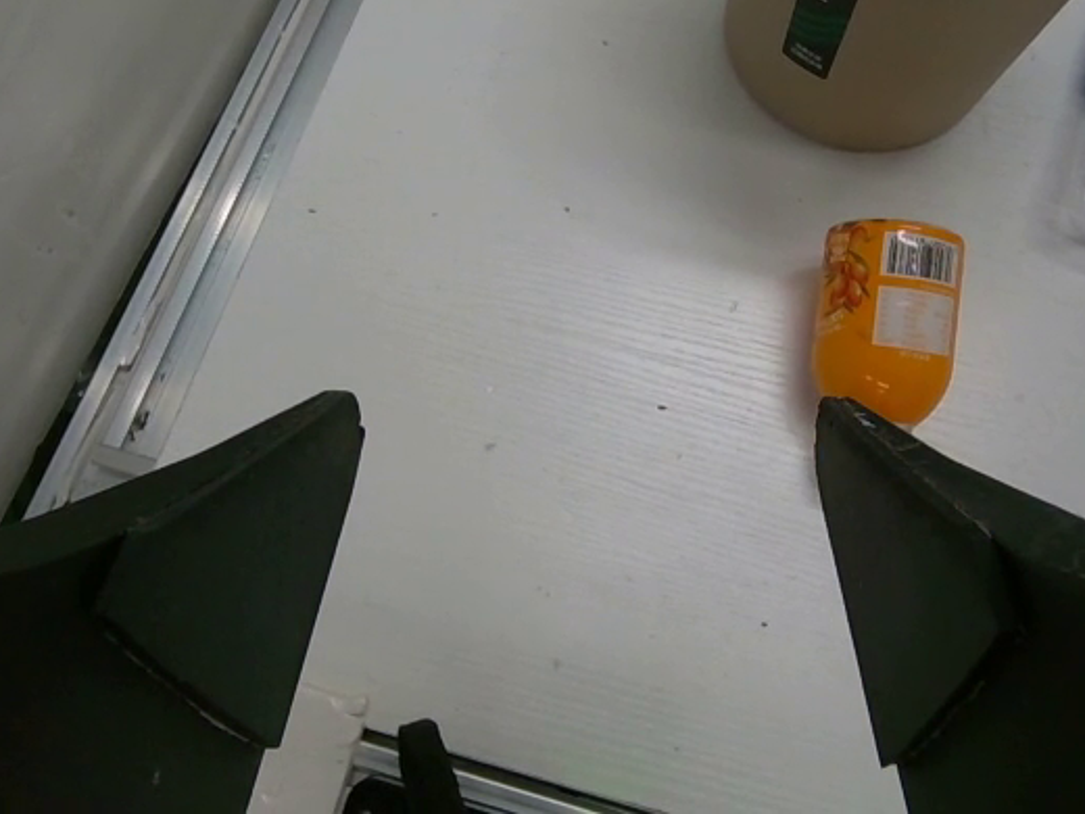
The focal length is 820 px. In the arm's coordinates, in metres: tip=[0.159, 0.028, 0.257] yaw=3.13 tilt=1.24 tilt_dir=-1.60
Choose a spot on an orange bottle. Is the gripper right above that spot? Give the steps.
Orange bottle: pixel (885, 332)
Going straight down, the gripper lands at: (577, 539)
Gap right in the picture ≈ 0.131 m
Gap up in the picture ≈ 0.082 m
Picture right, in the arm's axes = (cos(yaw), sin(yaw)) = (cos(3.13), sin(3.13)) = (-1.000, 0.012)
Picture up, in the arm's axes = (-sin(yaw), cos(yaw)) = (-0.012, -1.000)
Move = gap right * picture right + gap up * picture up = 0.131 * (-1.000, 0.012) + 0.082 * (-0.012, -1.000) = (-0.132, -0.080) m
Target = tip + move = (0.159, 0.028) + (-0.132, -0.080) = (0.027, -0.052) m
Length of the move = sqrt((-0.132)^2 + (-0.080)^2) = 0.154 m
Lined up (within 0.02 m)? 0.154 >= 0.02, so no
